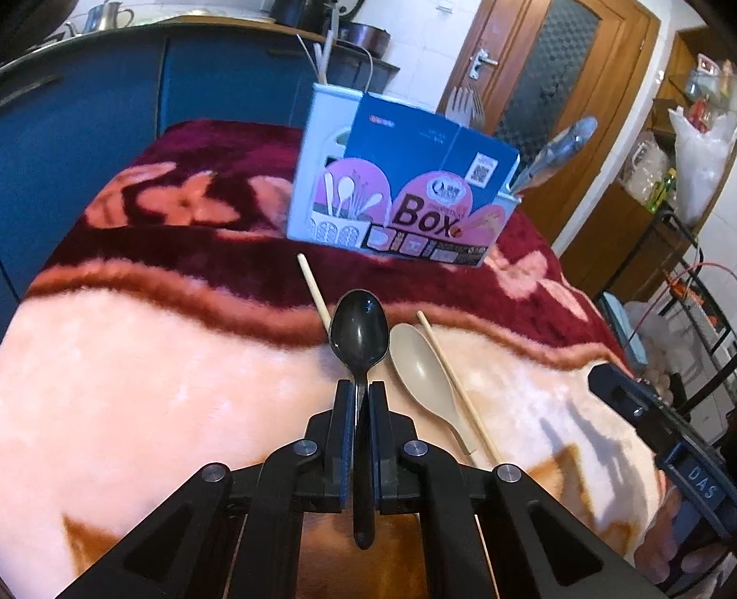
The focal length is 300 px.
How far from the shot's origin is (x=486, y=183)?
0.650 feet

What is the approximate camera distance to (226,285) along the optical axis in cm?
16.1

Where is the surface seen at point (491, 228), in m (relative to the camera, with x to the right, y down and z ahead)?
(0.106, -0.062, 0.239)

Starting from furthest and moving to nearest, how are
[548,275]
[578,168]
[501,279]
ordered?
[578,168] → [548,275] → [501,279]

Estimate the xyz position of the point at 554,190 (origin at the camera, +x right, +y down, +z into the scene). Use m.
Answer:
(0.950, -0.566, 1.239)

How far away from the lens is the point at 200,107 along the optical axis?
1.516ft

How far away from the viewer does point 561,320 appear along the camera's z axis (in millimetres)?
253

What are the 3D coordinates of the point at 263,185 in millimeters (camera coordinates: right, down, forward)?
(-100, -109, 258)

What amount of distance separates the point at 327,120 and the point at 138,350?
17.0 cm

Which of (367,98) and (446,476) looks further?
(367,98)

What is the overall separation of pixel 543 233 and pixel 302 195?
5.198 feet

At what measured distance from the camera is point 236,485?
0.208ft

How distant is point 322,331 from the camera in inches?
6.33

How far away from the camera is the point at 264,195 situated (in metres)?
0.251

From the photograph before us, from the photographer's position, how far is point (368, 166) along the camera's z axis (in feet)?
0.589

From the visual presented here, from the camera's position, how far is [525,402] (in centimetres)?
16.8

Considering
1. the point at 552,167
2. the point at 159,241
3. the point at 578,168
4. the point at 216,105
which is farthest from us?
the point at 578,168

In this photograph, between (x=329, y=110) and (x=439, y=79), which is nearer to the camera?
(x=329, y=110)

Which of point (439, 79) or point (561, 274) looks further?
point (439, 79)

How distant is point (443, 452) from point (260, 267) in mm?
151

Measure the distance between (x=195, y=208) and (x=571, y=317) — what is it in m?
0.382

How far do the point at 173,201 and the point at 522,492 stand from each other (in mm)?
298
